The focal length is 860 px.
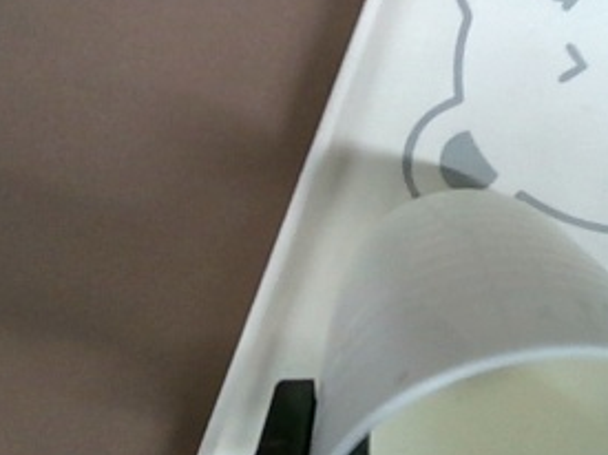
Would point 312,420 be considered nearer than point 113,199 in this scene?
Yes

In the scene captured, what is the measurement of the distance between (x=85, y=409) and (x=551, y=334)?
0.435 ft

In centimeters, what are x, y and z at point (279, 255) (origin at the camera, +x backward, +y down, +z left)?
(-19.8, 0.6, 0.5)

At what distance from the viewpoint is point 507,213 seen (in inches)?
7.27

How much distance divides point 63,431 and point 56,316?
0.097 ft

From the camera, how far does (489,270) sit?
5.66 inches

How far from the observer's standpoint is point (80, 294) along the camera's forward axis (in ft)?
0.68

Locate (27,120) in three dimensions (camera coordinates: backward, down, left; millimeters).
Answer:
(-193, -24, 61)

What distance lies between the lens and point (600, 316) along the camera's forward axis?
125 mm

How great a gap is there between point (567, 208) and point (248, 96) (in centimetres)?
8.2

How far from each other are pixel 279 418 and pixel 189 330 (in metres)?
0.07

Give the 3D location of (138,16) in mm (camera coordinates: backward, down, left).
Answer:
(-188, -47, 36)

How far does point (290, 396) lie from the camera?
0.16 meters

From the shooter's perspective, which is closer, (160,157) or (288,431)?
(288,431)

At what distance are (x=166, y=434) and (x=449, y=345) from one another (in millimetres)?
116

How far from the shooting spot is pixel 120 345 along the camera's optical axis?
211mm

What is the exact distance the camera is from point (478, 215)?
7.04 inches

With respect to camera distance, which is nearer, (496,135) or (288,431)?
(288,431)

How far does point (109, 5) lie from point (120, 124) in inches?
1.05

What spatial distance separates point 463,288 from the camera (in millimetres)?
139

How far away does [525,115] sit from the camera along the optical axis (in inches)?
7.82
